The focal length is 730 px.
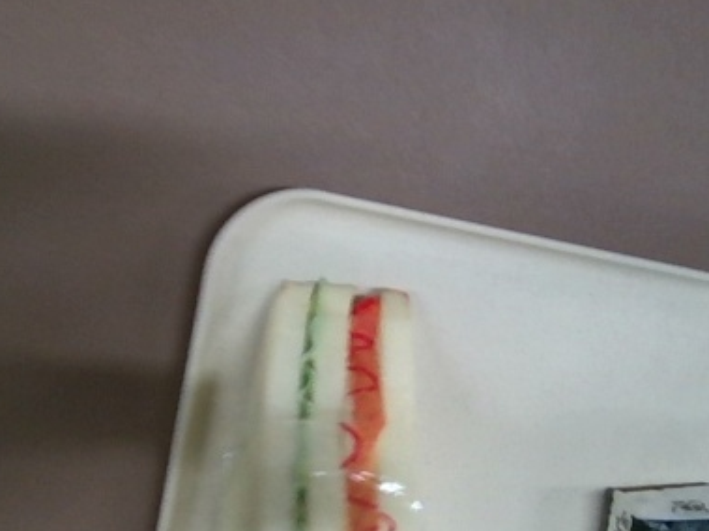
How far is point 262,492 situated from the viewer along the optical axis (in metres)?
0.215

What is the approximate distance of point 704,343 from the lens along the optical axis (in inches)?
11.81

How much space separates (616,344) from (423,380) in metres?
0.080

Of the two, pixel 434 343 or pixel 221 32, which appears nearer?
pixel 221 32

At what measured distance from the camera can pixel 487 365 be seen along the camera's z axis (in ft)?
0.932

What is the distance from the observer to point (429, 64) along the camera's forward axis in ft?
0.853

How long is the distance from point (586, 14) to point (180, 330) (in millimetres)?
186

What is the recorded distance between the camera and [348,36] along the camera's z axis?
25.3cm

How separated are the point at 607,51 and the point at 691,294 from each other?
102 millimetres

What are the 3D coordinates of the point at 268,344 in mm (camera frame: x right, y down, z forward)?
(-30, 27, 248)

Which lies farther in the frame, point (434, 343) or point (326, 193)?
point (434, 343)

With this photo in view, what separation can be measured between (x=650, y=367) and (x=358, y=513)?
148 mm

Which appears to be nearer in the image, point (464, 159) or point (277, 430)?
point (277, 430)

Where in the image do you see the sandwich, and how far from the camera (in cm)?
[330, 524], 21.2 cm

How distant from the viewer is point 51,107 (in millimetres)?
240

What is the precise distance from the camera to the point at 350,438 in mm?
230

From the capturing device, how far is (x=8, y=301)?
0.819 ft

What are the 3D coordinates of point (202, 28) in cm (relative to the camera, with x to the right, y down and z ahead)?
(-5.1, -7.9, 24.4)
